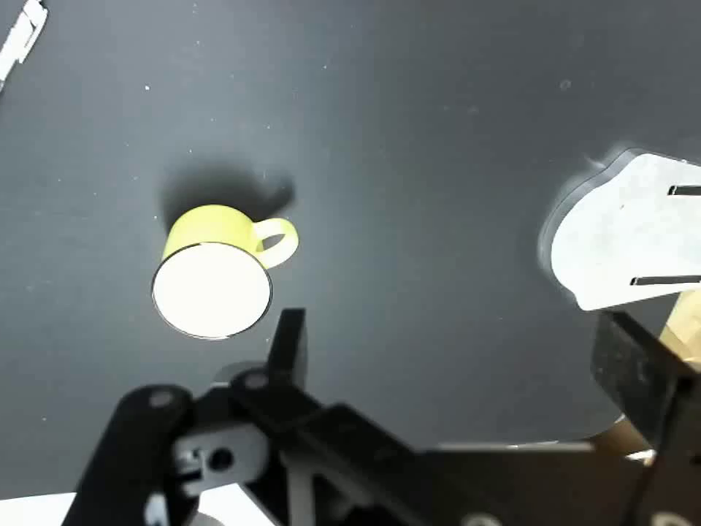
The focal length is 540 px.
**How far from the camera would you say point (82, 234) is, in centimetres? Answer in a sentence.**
Point (82, 234) is at a depth of 49 centimetres.

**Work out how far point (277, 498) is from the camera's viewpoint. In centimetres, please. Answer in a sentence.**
In this image, the depth of point (277, 498) is roughly 11 centimetres.

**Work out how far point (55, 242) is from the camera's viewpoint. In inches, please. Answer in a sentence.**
Along the camera's viewing axis, point (55, 242) is 19 inches out.

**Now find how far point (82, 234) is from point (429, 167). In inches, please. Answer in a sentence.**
A straight line from point (429, 167) to point (82, 234) would be 13 inches long.

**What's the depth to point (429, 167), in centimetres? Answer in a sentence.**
The camera sees point (429, 167) at a depth of 51 centimetres.

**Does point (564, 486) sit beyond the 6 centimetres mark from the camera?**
Yes.

